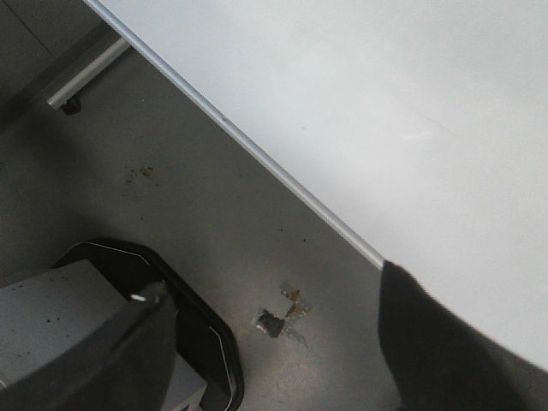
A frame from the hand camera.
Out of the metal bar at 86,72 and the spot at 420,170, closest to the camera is the spot at 420,170.
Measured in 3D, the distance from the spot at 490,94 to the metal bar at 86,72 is one hundred eight centimetres.
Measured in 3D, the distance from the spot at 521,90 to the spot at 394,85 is nine centimetres.
